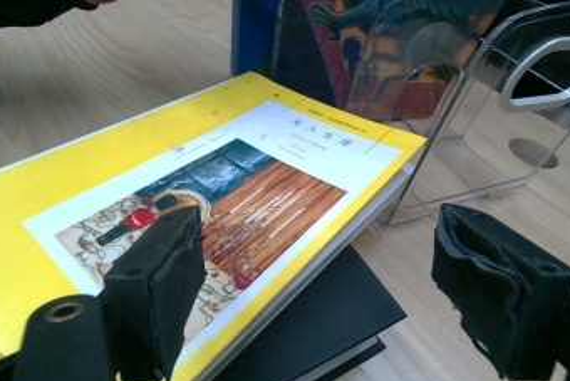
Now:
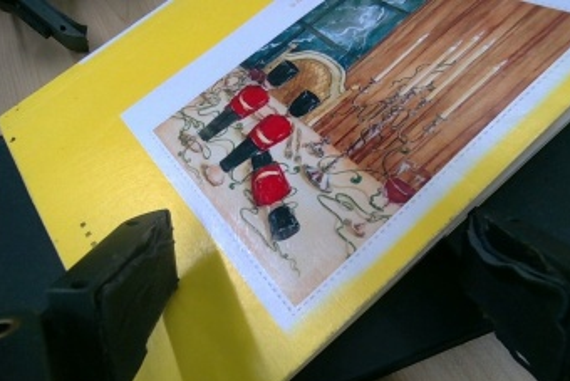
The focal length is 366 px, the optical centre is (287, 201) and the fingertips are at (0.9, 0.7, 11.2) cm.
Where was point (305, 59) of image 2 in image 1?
[183, 194]
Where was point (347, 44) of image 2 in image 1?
[213, 187]
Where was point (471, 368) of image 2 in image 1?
out of view
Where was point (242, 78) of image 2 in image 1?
[135, 202]
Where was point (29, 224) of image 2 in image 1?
out of view
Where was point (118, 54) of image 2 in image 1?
[24, 173]
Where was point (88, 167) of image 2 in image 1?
out of view
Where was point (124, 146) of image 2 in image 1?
[24, 247]
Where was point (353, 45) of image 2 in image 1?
[217, 189]
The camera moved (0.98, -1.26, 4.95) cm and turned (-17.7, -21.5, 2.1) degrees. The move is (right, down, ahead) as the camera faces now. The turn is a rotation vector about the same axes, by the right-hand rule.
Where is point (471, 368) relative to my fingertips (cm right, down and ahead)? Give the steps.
Same point in image 1: out of view, so can't triangulate
Depth by eye: about 12.5 cm
Right of the camera: about 6.4 cm
Down from the camera: about 5.8 cm
Offset = (right, down, depth) - fingertips = (6.4, 5.8, 12.5) - (0.9, 0.7, 11.2) = (5.5, 5.1, 1.3) cm
Would the fingertips close on that exact spot? no
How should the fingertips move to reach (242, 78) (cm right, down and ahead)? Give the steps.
Same point in image 1: (135, 202)
Lens distortion: small
With the camera's turn undone = (135, 202) rotated by (17.7, 21.5, -2.1) degrees = (276, 92)
Disparity in x = 276 - 242 = 34 px
Pixels from centre = 276 - 287 = -11 px
Depth = (focal length * move right - pixels from centre * move ahead) / disparity = (366 * 0.98 - (-11) * 4.95) / 34 = (358.68 - (-54.45)) / 34 = 413.13 / 34 = 12.2 cm
Right of the camera = (x - centre x) * depth / focal length = (242 - 287) * 12.2 / 366 = -1.5 cm
Down from the camera = (y - centre y) * depth / focal length = (78 - 201) * 12.2 / 366 = -4.1 cm
Offset = (right, down, depth) - fingertips = (-1.5, -4.1, 12.2) - (0.9, 0.7, 11.2) = (-2.4, -4.8, 1.0) cm
Would the fingertips close on that exact spot? no
